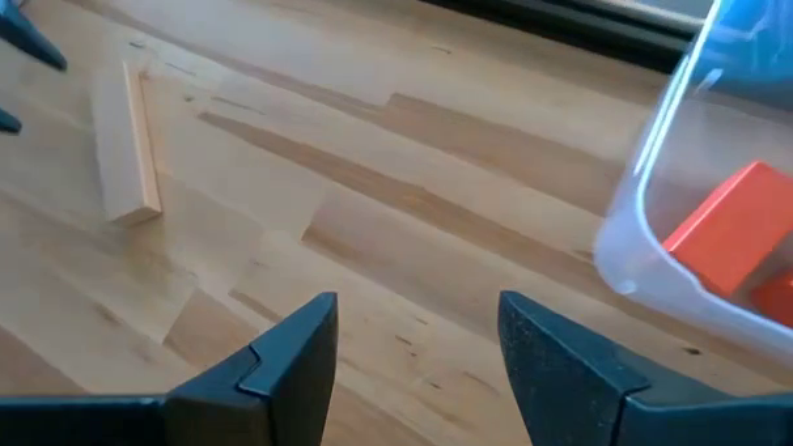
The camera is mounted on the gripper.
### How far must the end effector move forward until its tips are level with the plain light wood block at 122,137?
0.202 m.

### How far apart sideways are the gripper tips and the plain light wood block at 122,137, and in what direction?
Left: 0.192 m.

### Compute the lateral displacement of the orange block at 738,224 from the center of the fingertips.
Right: 0.149 m.

